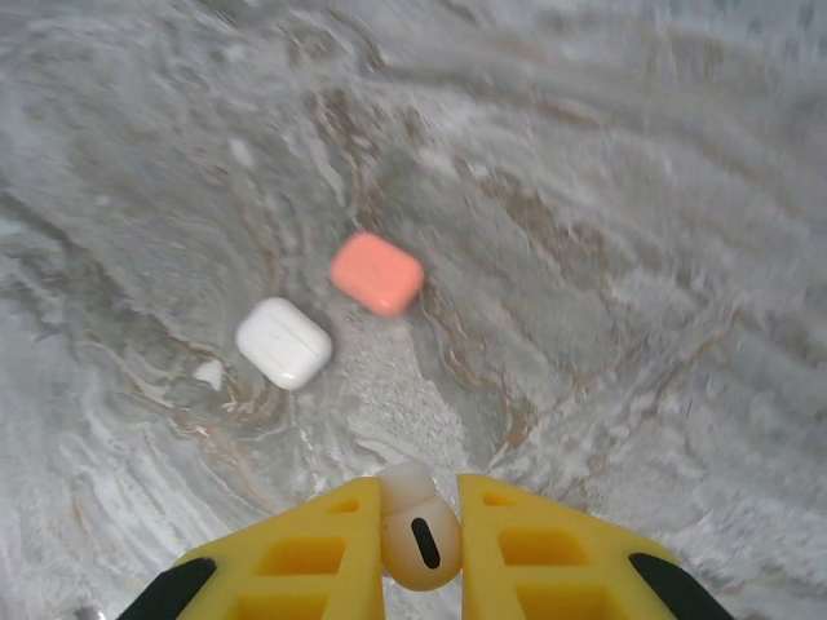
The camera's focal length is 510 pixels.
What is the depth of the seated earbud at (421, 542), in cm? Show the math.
Actual size ≈ 2.2 cm
Edge pixels: (416, 462), (424, 589)
Size in the image = √((424 − 416)² + (589 − 462)²) = 127 px
Depth = focal length × actual size / size in the image = 510 × 2.2 / 127 = 8.8 cm
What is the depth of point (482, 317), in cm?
32.8
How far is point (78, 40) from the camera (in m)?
0.462
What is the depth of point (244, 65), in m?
0.431
